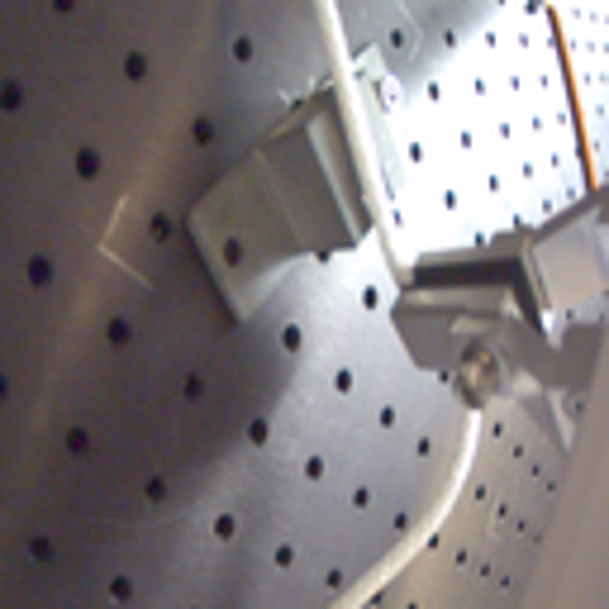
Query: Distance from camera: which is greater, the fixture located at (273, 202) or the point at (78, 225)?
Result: The fixture located at (273, 202).
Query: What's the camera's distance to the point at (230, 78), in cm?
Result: Roughly 14.3cm.
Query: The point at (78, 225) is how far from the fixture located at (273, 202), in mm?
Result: Roughly 58mm.
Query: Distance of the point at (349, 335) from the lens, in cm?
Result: Roughly 17.3cm.
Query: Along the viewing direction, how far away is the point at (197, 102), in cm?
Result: Roughly 13.8cm.
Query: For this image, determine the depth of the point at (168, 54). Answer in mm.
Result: Roughly 132mm.
